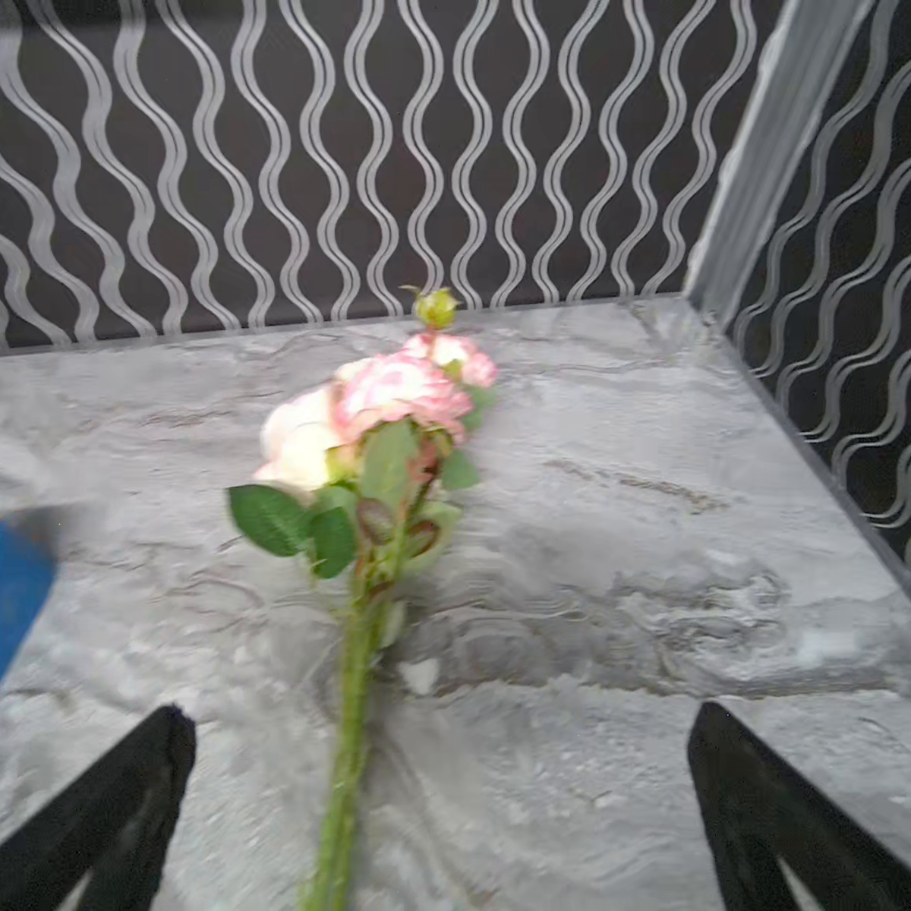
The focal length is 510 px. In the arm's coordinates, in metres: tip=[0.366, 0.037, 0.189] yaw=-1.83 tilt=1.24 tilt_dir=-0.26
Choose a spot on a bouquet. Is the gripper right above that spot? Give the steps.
Bouquet: at (364, 442)
Spot straight below the gripper: (444, 880)
Error right in the picture ≈ -0.045 m
Error up in the picture ≈ 0.175 m
Picture right, in the arm's axes = (cos(yaw), sin(yaw)) = (cos(-1.83), sin(-1.83)) = (-0.256, -0.967)
Picture up, in the arm's axes = (-sin(yaw), cos(yaw)) = (0.967, -0.256)
Move = error right × picture right + error up × picture up = -0.045 × (-0.256, -0.967) + 0.175 × (0.967, -0.256) = (0.181, -0.001) m
Goal = tip + move = (0.366, 0.037) + (0.181, -0.001) = (0.547, 0.036) m
Distance to move = √(0.181² + (-0.001)²) = 0.181 m
Lined up (within 0.02 m)? 0.181 ≥ 0.02, so no
